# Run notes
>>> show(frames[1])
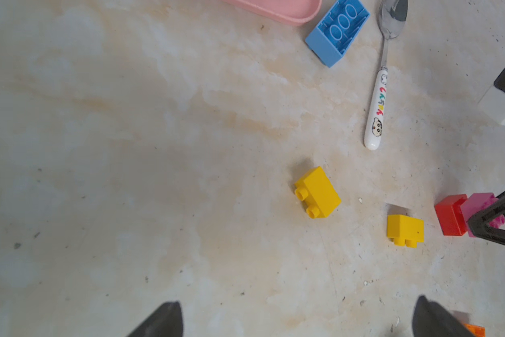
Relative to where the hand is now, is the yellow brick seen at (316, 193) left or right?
right
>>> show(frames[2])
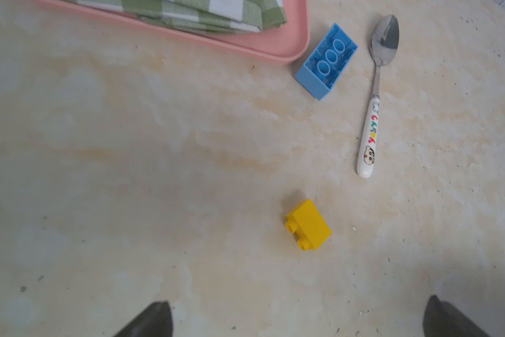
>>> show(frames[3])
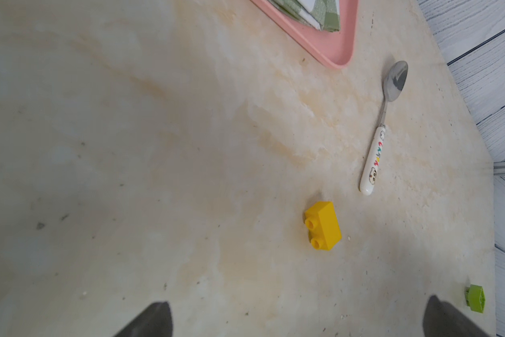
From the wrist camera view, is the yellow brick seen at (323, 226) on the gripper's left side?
No
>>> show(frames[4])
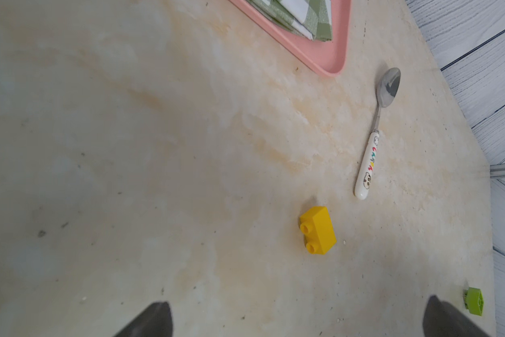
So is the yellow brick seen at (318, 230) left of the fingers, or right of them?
right
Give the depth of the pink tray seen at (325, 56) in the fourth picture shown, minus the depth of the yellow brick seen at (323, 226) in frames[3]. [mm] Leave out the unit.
59
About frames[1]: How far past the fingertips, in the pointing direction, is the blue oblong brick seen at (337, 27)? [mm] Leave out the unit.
192
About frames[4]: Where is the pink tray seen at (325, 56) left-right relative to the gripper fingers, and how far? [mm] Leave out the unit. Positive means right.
+34
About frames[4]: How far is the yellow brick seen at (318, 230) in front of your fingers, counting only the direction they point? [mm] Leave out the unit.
106
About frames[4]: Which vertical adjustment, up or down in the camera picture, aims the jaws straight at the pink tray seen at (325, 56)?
up
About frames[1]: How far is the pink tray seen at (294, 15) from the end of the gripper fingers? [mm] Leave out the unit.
218
